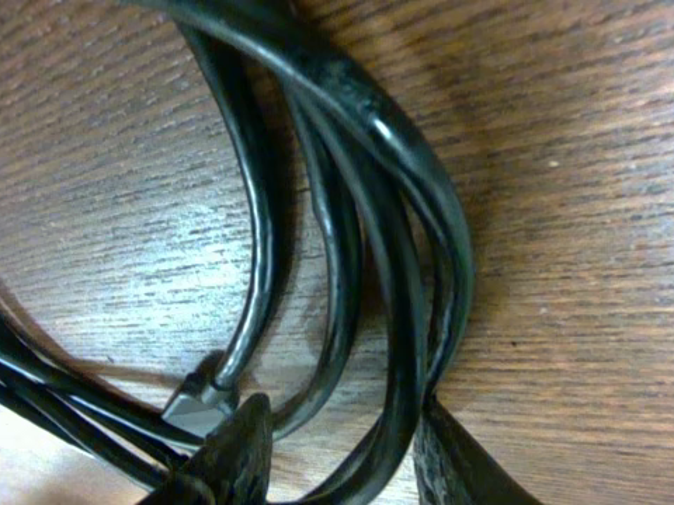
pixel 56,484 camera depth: 23.5cm
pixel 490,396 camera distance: 8.8cm
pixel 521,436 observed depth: 9.1cm
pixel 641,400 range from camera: 7.6cm
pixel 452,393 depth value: 9.2cm
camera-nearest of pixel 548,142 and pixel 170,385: pixel 548,142
